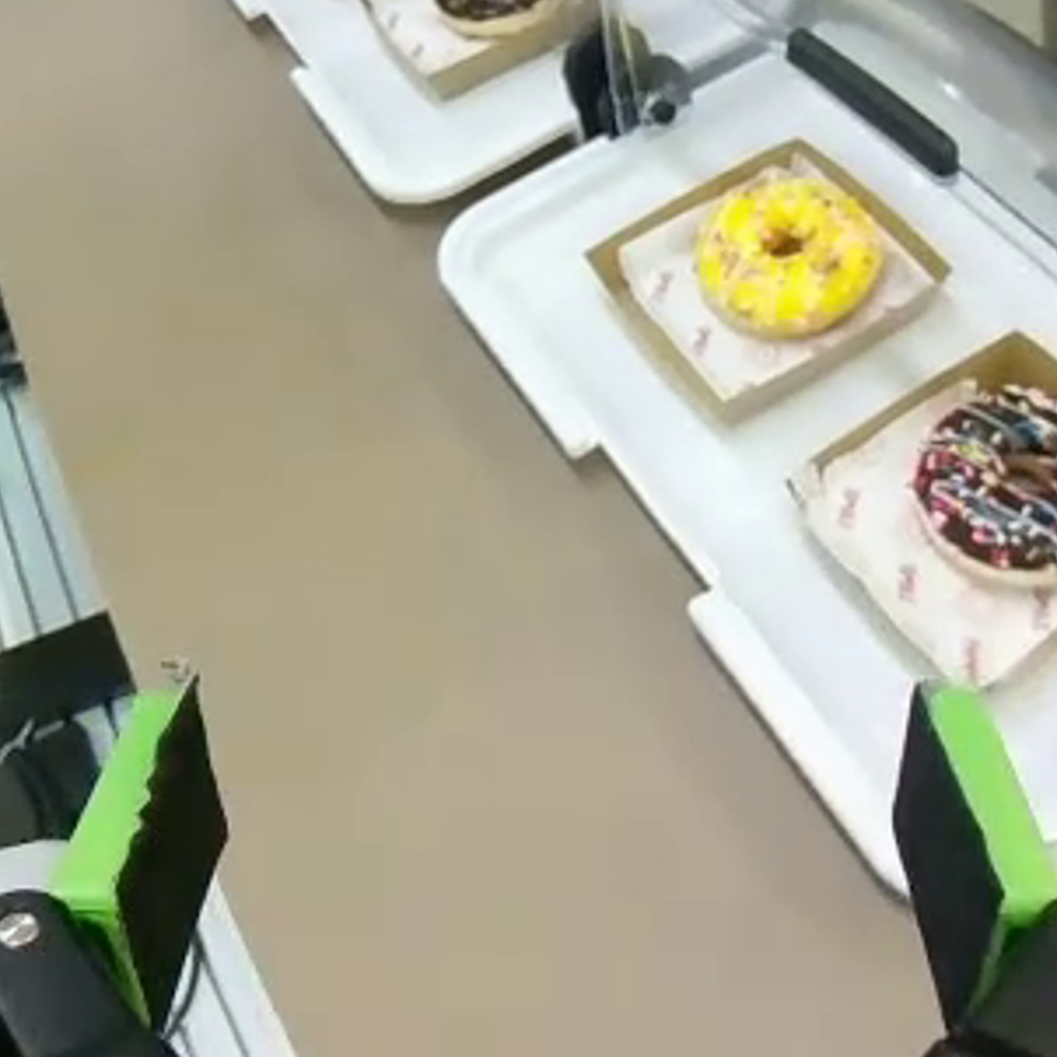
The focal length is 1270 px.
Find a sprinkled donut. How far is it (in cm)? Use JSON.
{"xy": [1023, 481], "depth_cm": 51.2}
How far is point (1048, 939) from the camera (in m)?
0.088
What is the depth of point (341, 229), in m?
0.767
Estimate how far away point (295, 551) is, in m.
0.630
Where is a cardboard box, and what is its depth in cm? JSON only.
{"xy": [911, 260], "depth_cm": 62.7}
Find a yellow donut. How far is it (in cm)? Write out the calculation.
Pixel: (789, 250)
Opposite edges: (698, 259), (880, 259)
Size in the image = 880 - 698 = 182 px
Physical size ≈ 9.3 cm
Depth = focal length · physical size / size in the image = 1270 · 9.3 / 182 = 64.9 cm
